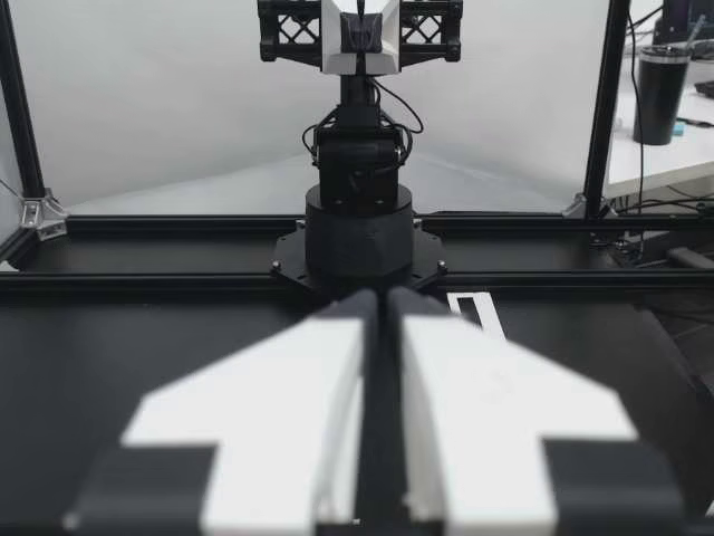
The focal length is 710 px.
Q: Which one is deeper in the image, point (232,38) or point (630,333)?
A: point (232,38)
Q: Which sits closer to the camera, point (557,240) or point (431,171), in this frame?
A: point (557,240)
Q: Estimate depth: point (647,417). Give it in meters.
A: 0.568 m
Q: What depth would a depth sensor at the camera report for point (229,58)? Give it in meters.
A: 0.957 m
Q: What's the distance from my viewpoint to point (160,254)? Give it in meters.
A: 0.830 m
